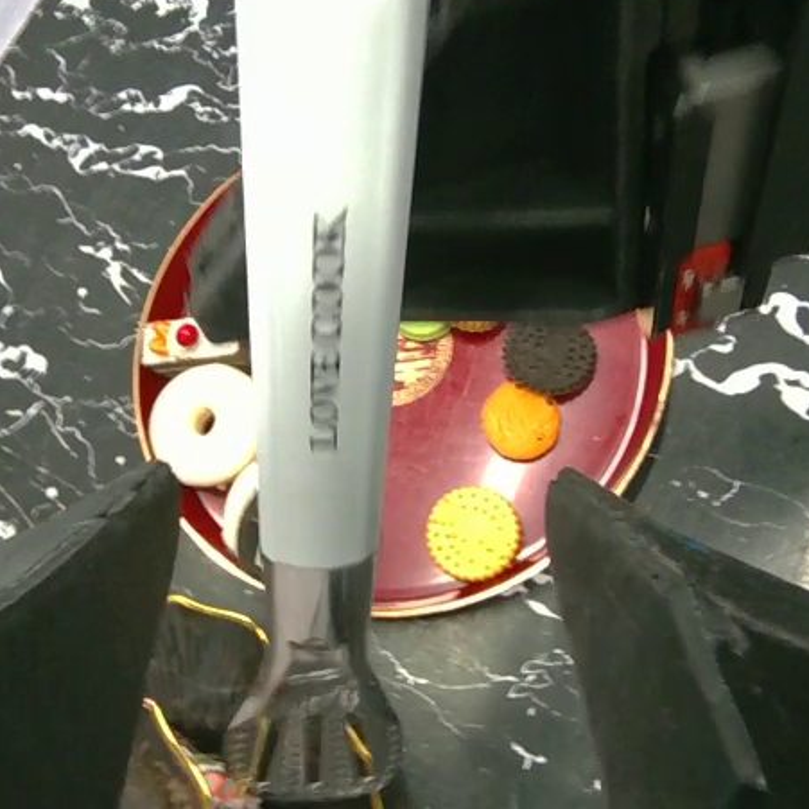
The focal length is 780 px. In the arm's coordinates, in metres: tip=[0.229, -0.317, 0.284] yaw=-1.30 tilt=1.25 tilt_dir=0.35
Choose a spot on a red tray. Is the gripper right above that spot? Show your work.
Red tray: pixel (451, 374)
Going straight down, the gripper lands at: (478, 598)
Gap right in the image ≈ -0.011 m
Gap up in the image ≈ 0.125 m
Image right, in the arm's axes = (cos(yaw), sin(yaw)) = (cos(-1.30), sin(-1.30)) = (0.267, -0.964)
Image up, in the arm's axes = (-sin(yaw), cos(yaw)) = (0.964, 0.267)
Move = gap right × image right + gap up × image up = -0.011 × (0.267, -0.964) + 0.125 × (0.964, 0.267) = (0.118, 0.044) m
Target = tip + move = (0.229, -0.317) + (0.118, 0.044) = (0.347, -0.273) m
Length of the move = √(0.118² + 0.044²) = 0.126 m
Lined up (within 0.02 m)? 0.126 ≥ 0.02, so no
